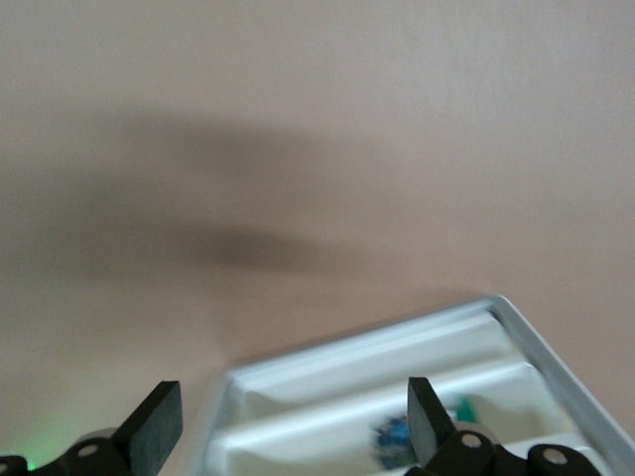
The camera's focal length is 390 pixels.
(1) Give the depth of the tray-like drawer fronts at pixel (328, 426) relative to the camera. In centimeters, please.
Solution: 30.1 cm
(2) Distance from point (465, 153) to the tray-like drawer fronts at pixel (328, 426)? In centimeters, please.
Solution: 24.2 cm
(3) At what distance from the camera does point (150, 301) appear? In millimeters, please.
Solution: 370 mm
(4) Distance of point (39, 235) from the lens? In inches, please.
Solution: 13.6 in
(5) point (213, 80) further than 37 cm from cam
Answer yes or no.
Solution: No
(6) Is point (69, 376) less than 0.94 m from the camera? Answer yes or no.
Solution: Yes
